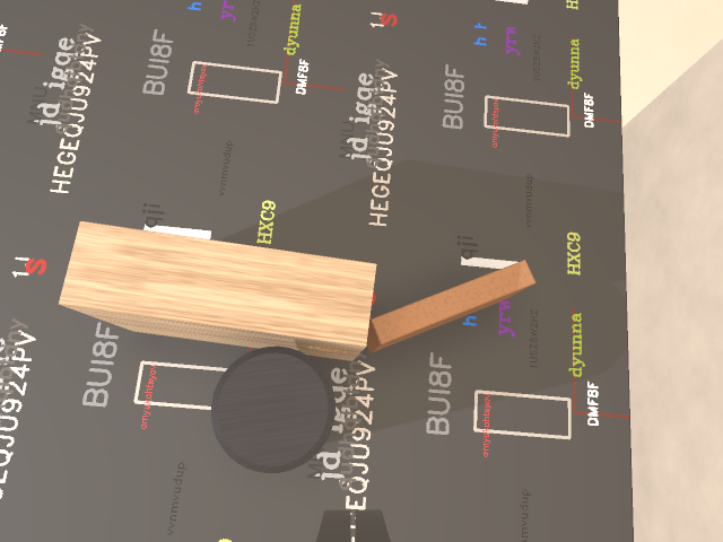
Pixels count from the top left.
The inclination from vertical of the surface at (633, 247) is 0 deg.
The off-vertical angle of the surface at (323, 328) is 90 deg.
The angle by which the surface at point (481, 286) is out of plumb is 90 deg.
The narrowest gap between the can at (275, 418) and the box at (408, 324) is 4.1 centimeters.
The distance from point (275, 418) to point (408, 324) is 11.0 centimeters.
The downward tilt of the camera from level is 76 deg.
